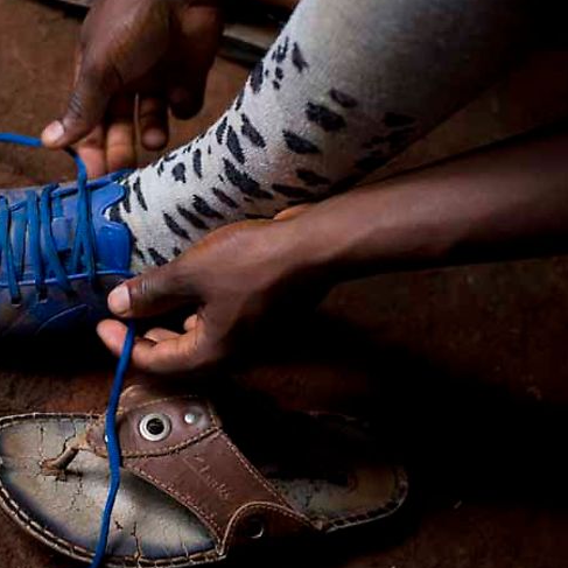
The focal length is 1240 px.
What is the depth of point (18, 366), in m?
0.876
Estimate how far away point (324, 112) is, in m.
0.687
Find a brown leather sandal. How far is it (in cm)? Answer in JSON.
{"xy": [187, 479], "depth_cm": 77.3}
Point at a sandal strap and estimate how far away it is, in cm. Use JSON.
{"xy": [196, 467], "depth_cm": 77.2}
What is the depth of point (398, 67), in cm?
64.7
